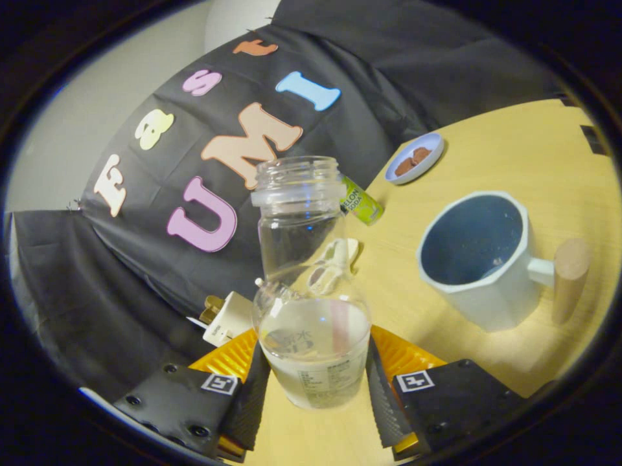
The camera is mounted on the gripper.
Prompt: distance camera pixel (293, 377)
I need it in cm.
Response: 8.9

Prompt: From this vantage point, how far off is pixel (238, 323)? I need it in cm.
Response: 40.3

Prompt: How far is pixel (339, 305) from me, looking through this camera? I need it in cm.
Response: 9.2

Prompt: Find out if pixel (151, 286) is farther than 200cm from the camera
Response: no

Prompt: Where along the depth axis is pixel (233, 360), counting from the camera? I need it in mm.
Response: 89

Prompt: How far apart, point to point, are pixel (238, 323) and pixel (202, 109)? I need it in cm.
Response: 97.5

